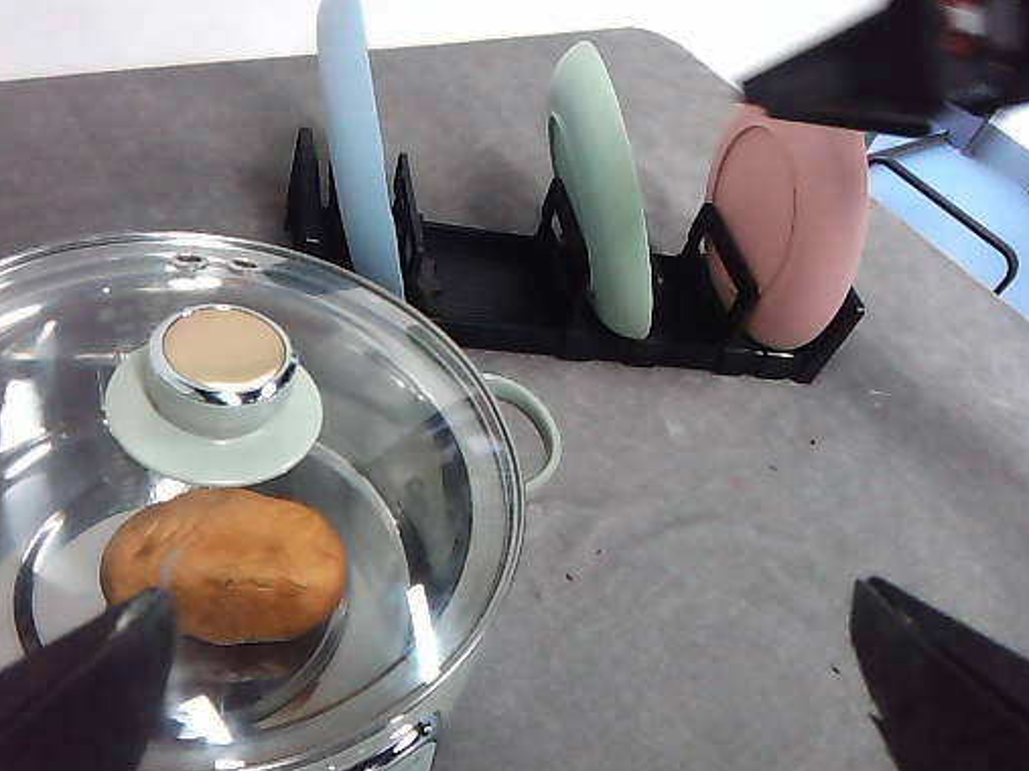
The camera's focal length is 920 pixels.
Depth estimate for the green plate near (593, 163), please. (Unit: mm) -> 542 millimeters
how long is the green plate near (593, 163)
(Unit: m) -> 0.197 meters
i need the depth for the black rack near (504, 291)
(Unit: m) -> 0.683 meters
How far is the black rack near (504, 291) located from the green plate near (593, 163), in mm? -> 164 millimeters
